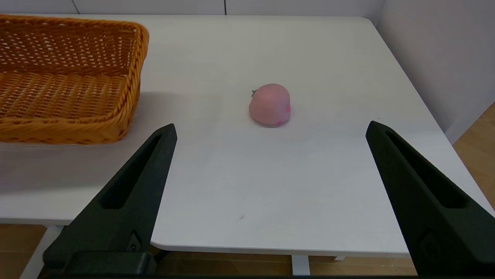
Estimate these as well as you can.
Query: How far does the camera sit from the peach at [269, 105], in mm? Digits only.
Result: 343
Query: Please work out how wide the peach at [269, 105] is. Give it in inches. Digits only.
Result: 2.3
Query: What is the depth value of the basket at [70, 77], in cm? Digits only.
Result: 42.2
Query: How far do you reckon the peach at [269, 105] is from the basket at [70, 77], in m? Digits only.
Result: 0.346
